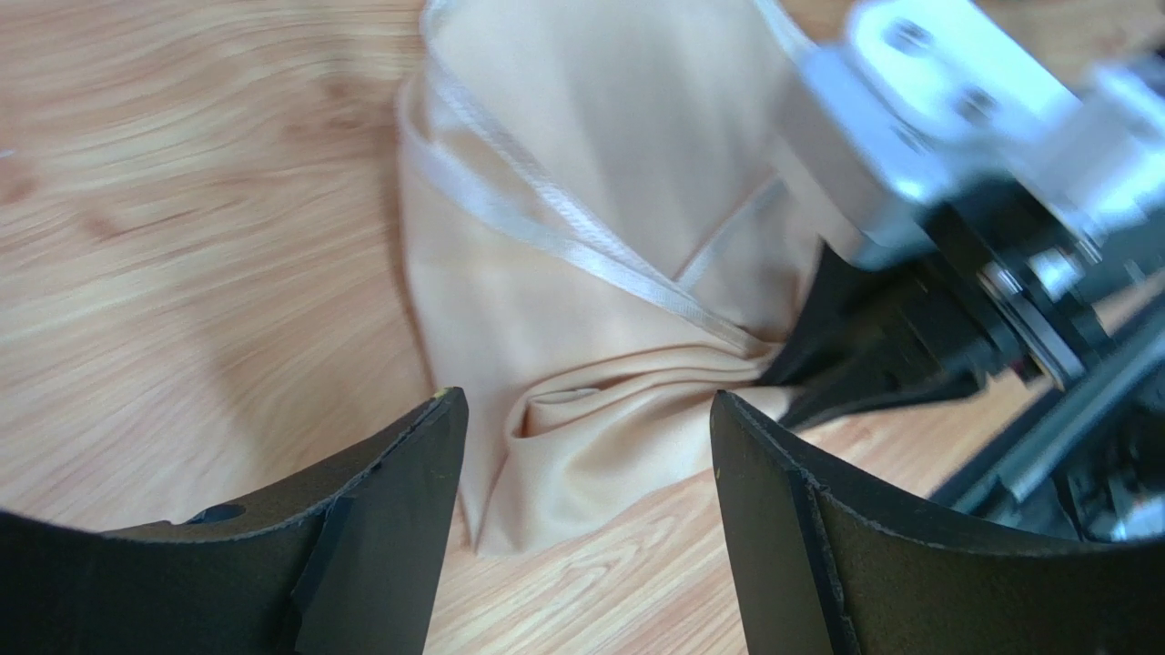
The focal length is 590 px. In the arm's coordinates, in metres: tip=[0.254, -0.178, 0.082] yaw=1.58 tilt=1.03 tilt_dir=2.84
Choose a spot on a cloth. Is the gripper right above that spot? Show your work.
Cloth: at (612, 244)
Where the gripper would land: (496, 398)
Offset right in the image ≈ 0.047 m
Offset up in the image ≈ 0.062 m
Image right, in the arm's axes = (cos(yaw), sin(yaw)) = (cos(1.58), sin(1.58)) = (-0.009, 1.000)
Image up, in the arm's axes = (-sin(yaw), cos(yaw)) = (-1.000, -0.009)
Move = offset right · image right + offset up · image up = 0.047 · (-0.009, 1.000) + 0.062 · (-1.000, -0.009) = (-0.062, 0.046) m
Goal = tip + move = (0.254, -0.178) + (-0.062, 0.046) = (0.192, -0.132) m
Distance to move = √((-0.062)² + 0.046²) = 0.077 m
Lined up (within 0.02 m)? 0.077 ≥ 0.02, so no
